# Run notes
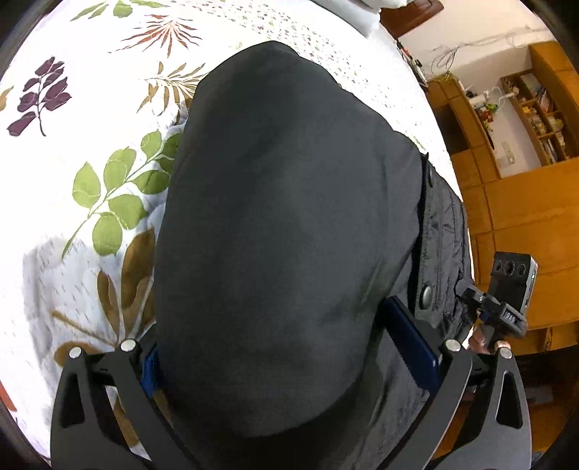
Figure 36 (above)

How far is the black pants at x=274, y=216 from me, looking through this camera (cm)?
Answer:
About 7.4 centimetres.
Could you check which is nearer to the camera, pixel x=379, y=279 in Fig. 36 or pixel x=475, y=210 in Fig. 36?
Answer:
It's pixel x=379, y=279 in Fig. 36.
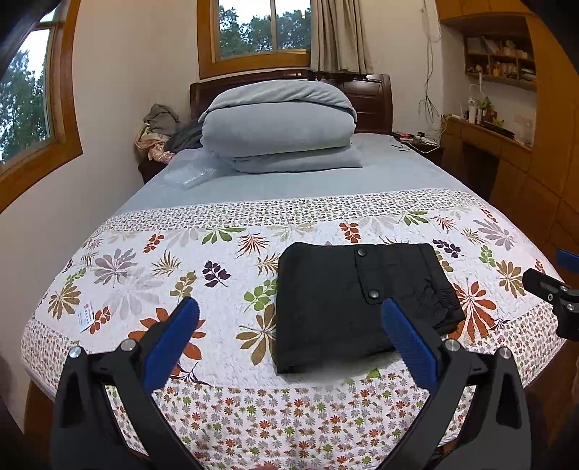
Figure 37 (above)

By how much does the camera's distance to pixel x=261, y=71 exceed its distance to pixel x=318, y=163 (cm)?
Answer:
Approximately 56.2 centimetres.
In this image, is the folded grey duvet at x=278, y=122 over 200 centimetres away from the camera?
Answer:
No.
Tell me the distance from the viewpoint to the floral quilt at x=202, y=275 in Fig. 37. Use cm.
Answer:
The floral quilt at x=202, y=275 in Fig. 37 sits about 48.3 centimetres away.
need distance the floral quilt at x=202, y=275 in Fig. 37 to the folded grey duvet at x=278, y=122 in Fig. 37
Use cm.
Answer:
The distance is about 71.7 centimetres.
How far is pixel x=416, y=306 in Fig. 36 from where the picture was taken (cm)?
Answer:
That's 12.4 centimetres.
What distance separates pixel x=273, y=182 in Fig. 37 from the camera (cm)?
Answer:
Roughly 92.5 centimetres from the viewpoint.
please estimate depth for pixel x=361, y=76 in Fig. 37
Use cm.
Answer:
Around 154.2 centimetres.
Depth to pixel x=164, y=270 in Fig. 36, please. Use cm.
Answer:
Estimated at 7.3 centimetres.
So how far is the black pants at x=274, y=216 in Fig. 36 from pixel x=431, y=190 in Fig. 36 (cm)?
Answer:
Around 13.0 centimetres.
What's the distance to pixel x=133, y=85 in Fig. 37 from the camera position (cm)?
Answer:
Its depth is about 124.7 centimetres.
